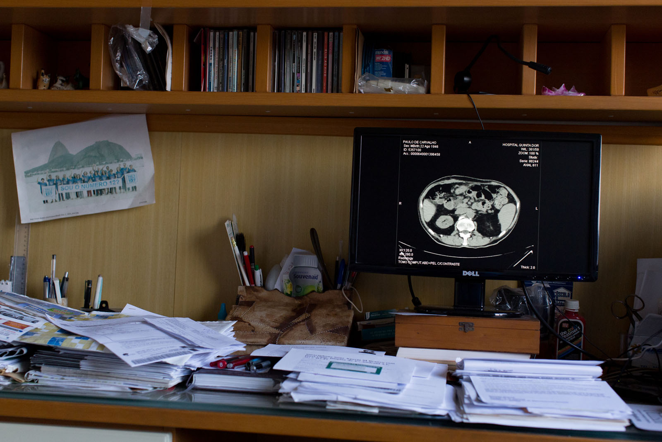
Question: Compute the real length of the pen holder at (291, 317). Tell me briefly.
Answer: The longest measurement of the pen holder at (291, 317) is around 0.9ft.

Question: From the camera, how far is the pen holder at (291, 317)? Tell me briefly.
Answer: The depth of the pen holder at (291, 317) is 5.4ft.

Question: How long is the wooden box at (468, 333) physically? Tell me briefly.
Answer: The real-world length of the wooden box at (468, 333) comes to approximately 0.9ft.

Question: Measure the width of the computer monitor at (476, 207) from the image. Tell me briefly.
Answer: The span of the computer monitor at (476, 207) from edge to edge is 1.7ft.

